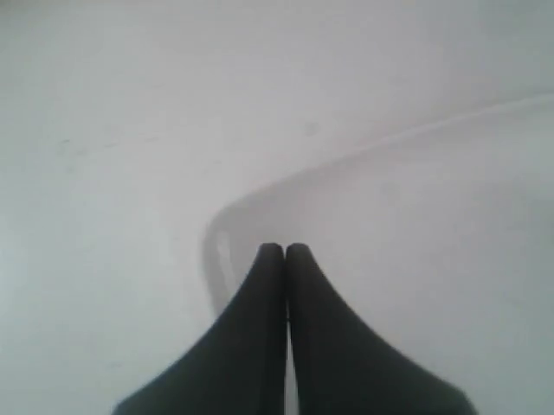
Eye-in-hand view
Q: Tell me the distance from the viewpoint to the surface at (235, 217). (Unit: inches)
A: 10.4
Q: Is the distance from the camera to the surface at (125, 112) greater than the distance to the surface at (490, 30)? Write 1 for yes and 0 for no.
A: 1
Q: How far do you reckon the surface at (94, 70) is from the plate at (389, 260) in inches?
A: 9.1
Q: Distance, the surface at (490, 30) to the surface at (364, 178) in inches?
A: 4.3
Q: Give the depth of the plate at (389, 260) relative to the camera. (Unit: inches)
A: 9.5
